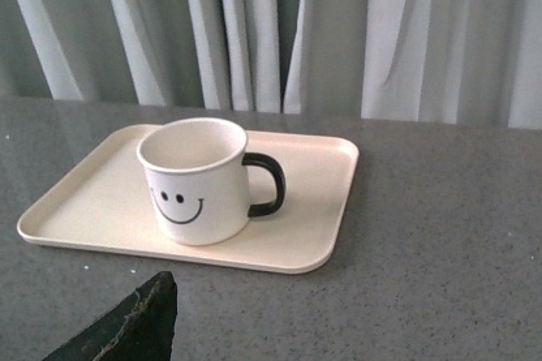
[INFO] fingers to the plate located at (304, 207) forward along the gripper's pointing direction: 36.4 cm
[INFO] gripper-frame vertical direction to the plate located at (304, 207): down
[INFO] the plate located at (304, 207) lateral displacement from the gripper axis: left: 5.5 cm
